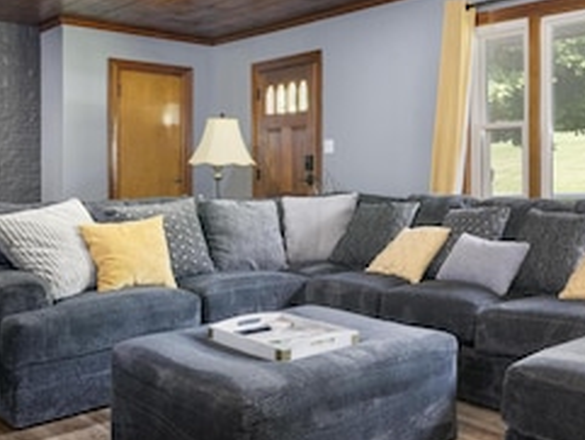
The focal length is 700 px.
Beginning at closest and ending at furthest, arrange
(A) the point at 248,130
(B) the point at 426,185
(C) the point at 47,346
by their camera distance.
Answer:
1. (C) the point at 47,346
2. (B) the point at 426,185
3. (A) the point at 248,130

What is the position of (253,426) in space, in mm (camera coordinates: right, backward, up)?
(-91, -2184, -607)

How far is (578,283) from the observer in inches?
120

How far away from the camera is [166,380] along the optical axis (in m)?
2.55

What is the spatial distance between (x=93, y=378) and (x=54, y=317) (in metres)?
0.34

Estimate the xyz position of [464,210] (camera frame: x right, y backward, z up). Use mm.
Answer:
(1022, -3978, 56)

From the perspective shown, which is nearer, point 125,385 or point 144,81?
point 125,385

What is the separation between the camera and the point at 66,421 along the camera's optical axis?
339cm

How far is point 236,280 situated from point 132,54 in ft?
11.5

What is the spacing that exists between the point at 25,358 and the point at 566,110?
331 centimetres

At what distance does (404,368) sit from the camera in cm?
250

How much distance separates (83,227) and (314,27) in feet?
9.46

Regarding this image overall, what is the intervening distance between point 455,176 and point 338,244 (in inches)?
35.6

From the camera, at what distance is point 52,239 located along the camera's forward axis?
3.76 metres

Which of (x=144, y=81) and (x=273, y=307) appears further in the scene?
(x=144, y=81)

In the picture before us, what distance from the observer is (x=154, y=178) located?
23.1ft

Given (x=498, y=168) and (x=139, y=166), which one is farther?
(x=139, y=166)

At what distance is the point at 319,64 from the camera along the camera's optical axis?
5.90 meters

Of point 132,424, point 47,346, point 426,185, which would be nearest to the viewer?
point 132,424

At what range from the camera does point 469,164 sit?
4.70m

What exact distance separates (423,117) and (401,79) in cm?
37

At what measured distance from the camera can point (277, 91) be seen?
21.2 ft

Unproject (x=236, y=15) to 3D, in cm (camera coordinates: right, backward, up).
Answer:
(-43, -615, 176)
